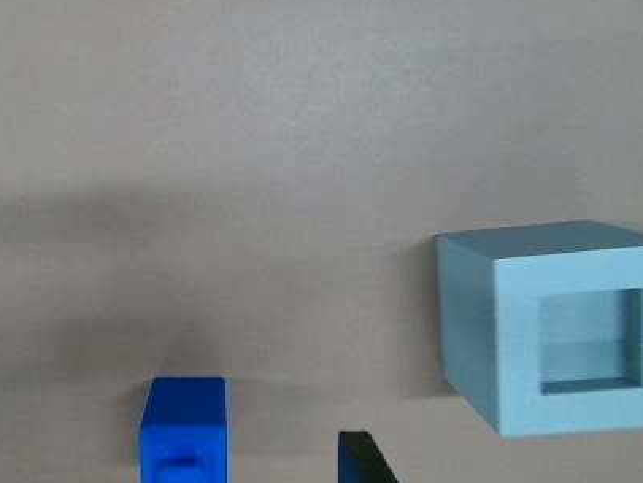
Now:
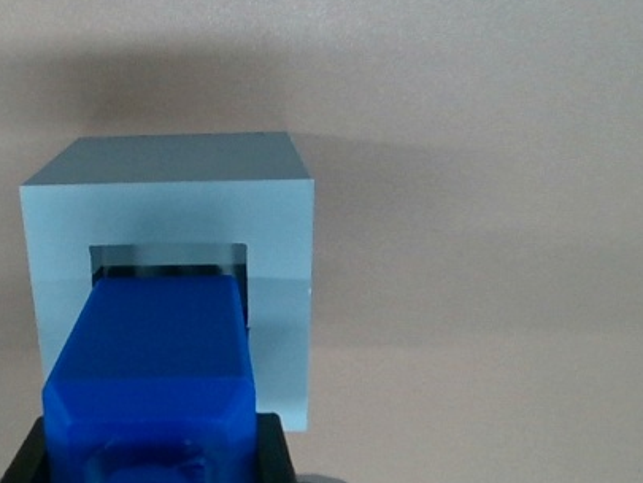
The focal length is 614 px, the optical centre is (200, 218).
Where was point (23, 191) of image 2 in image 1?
[496, 262]
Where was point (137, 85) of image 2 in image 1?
[480, 192]
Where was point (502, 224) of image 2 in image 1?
out of view
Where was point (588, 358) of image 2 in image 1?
out of view
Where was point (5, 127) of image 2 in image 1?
[384, 228]
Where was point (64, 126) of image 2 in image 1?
[427, 224]
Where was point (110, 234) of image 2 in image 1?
[554, 286]
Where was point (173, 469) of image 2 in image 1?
moved
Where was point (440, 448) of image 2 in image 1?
out of view
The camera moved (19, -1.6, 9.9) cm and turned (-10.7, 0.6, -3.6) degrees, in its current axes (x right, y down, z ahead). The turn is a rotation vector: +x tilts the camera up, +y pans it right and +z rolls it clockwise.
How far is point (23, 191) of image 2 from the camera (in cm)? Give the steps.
Match in image 1: (496, 262)
Lens distortion: small
Without the rotation = (496, 262) rotated by (10.7, -0.6, 3.6) degrees = (489, 165)
Parallax in x = 489 − 23 = 466 px
Pixels from centre = 489 − 200 = 289 px
Depth = (focal length × move right − pixels from centre × move ahead) ÷ parallax = (614 × 19 − 289 × 9.9) ÷ 466 = (11666 − 2861.1) ÷ 466 = 8804.9 ÷ 466 = 18.9 cm
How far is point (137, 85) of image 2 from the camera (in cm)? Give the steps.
Match in image 1: (480, 192)
Lens distortion: small
Without the rotation = (480, 192) rotated by (10.7, -0.6, 3.6) degrees = (483, 93)
Parallax in x = 483 − 137 = 346 px
Pixels from centre = 483 − 200 = 283 px
Depth = (focal length × move right − pixels from centre × move ahead) ÷ parallax = (614 × 19 − 283 × 9.9) ÷ 346 = (11666 − 2801.7) ÷ 346 = 8864.3 ÷ 346 = 25.6 cm
